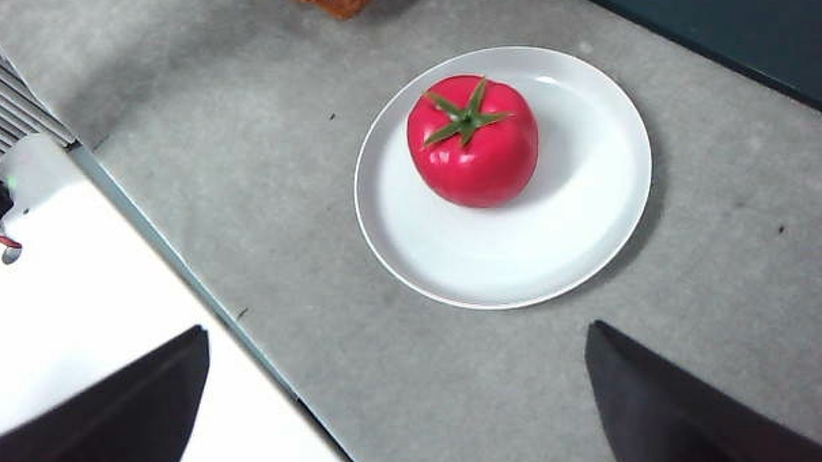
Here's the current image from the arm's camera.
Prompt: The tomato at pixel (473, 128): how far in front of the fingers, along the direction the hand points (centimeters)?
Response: Something like 23.1 cm.

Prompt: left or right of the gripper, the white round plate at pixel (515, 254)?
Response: My answer: right.

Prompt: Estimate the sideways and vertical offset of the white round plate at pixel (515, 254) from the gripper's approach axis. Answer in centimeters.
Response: You'd move 7.1 cm to the right and 9.6 cm down.

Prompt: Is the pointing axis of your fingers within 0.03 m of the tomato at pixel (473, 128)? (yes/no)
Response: no

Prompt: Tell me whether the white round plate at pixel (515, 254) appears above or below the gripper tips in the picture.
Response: The white round plate at pixel (515, 254) appears above the gripper tips in the picture.

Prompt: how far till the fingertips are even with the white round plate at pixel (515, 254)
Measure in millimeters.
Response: Around 228 mm to go.

